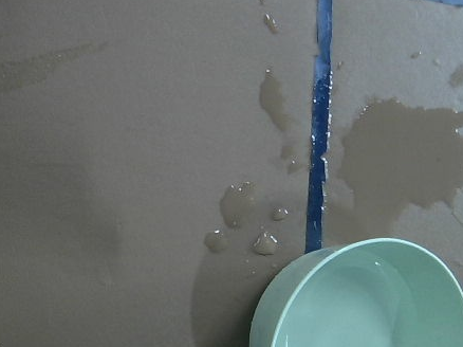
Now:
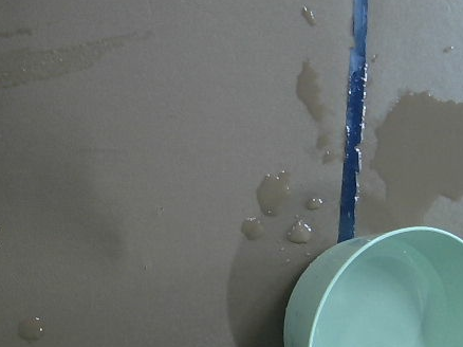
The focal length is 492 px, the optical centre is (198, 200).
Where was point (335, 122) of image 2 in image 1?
[300, 131]
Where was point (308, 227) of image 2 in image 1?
[273, 239]
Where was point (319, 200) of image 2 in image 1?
[285, 211]
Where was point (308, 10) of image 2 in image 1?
[270, 17]
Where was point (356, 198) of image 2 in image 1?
[323, 208]
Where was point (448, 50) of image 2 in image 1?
[416, 56]
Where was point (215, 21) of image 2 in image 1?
[173, 31]
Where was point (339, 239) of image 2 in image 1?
[306, 250]
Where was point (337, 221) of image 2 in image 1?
[304, 232]
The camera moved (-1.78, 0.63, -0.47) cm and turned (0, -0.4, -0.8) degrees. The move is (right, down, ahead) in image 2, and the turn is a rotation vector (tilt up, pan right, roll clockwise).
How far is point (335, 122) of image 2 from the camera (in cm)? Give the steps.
In image 1: (300, 131)
Lens distortion: small
Corrected for the turn = (300, 131) rotated by (0, 0.4, 0.8) degrees = (305, 132)
Shift in x = 305 − 335 = -30 px
Pixels from centre = 305 − 198 = 107 px
Depth = (focal length × move right − pixels from centre × move ahead) ÷ shift = (492 × (-1.78) − 107 × (-0.47)) ÷ (-30) = (-875.76 − (-50.29)) ÷ (-30) = -825.47 ÷ (-30) = 27.5 cm
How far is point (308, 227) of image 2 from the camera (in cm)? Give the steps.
In image 1: (273, 239)
Lens distortion: small
Corrected for the turn = (273, 239) rotated by (0, 0.4, 0.8) degrees = (276, 240)
Shift in x = 276 − 308 = -32 px
Pixels from centre = 276 − 198 = 78 px
Depth = (focal length × move right − pixels from centre × move ahead) ÷ shift = (492 × (-1.78) − 78 × (-0.47)) ÷ (-32) = (-875.76 − (-36.66)) ÷ (-32) = -839.1 ÷ (-32) = 26.2 cm
